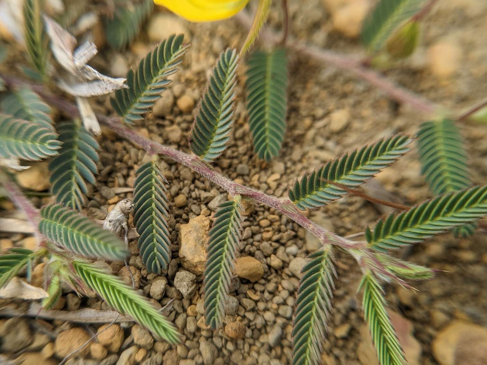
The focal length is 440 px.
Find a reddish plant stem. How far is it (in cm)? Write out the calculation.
Position in the image: (203, 169)
Opposite edges: (5, 77), (359, 248)
Size in pixels = √((359 − 5)² + (248 − 77)²) = 393 px
Physical size ≈ 8.0 cm
Depth = focal length × physical size ÷ size in pixels = 440 × 8.0 ÷ 393 = 9.0 cm
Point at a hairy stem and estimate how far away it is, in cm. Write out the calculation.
Position in the image: (352, 69)
Opposite edges: (236, 15), (438, 108)
Size in pixels = √((438 − 236)² + (108 − 15)²) = 222 px
Physical size ≈ 5.5 cm
Depth = focal length × physical size ÷ size in pixels = 440 × 5.5 ÷ 222 = 10.9 cm
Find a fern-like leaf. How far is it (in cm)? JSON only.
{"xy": [448, 213], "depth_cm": 7.6}
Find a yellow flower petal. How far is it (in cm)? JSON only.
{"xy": [182, 4], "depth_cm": 8.2}
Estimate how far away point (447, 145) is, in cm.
9.3
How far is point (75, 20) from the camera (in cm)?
10.7
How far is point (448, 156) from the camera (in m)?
0.092
